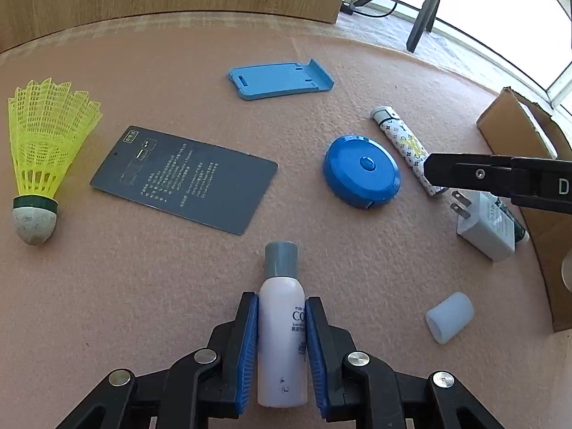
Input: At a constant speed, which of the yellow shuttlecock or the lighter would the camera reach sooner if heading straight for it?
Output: the yellow shuttlecock
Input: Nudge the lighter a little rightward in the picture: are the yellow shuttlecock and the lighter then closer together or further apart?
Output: further apart
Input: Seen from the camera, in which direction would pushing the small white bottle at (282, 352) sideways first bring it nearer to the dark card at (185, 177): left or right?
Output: left
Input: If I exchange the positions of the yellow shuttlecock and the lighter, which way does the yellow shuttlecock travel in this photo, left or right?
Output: right
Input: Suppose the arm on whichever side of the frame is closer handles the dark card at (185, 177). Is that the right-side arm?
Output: no
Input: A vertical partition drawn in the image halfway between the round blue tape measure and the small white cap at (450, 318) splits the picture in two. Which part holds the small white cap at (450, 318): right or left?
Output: right
